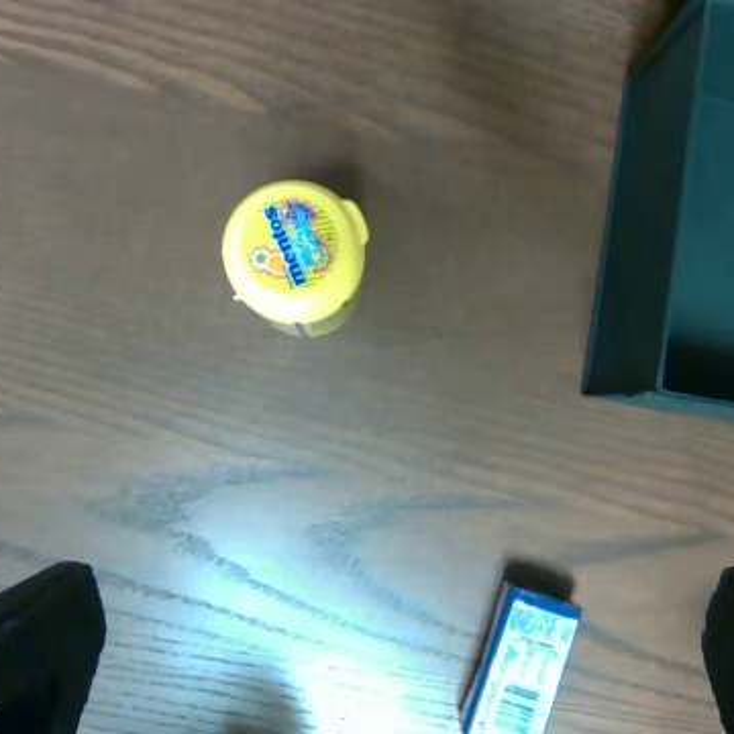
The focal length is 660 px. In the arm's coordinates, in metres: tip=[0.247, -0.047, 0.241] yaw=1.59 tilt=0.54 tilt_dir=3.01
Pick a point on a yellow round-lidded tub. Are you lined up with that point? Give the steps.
Yellow round-lidded tub: at (296, 227)
Going straight down, the gripper lands at: (350, 467)
Offset right in the image ≈ -0.024 m
Offset up in the image ≈ 0.100 m
Image right, in the arm's axes = (cos(yaw), sin(yaw)) = (cos(1.59), sin(1.59)) = (-0.019, 1.000)
Image up, in the arm's axes = (-sin(yaw), cos(yaw)) = (-1.000, -0.019)
Move = offset right · image right + offset up · image up = -0.024 · (-0.019, 1.000) + 0.100 · (-1.000, -0.019) = (-0.100, -0.026) m
Goal = tip + move = (0.247, -0.047) + (-0.100, -0.026) = (0.147, -0.073) m
Distance to move = √((-0.100)² + (-0.026)²) = 0.103 m
Lined up (within 0.02 m)? 0.103 ≥ 0.02, so no
